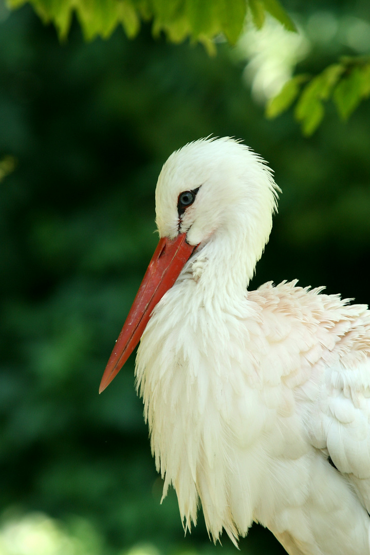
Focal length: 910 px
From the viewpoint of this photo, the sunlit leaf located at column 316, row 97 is 85 centimetres away.
